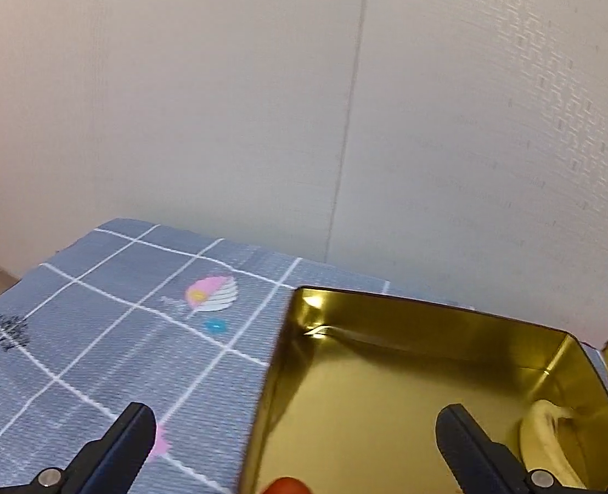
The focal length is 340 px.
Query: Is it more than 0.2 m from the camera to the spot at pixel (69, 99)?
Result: Yes.
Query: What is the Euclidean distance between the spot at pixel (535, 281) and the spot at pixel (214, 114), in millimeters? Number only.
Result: 455
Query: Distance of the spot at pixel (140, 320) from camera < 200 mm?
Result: No.
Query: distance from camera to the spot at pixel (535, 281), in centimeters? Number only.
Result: 34.9
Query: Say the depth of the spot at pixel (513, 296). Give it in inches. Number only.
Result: 14.4
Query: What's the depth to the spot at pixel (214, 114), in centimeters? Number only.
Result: 40.5
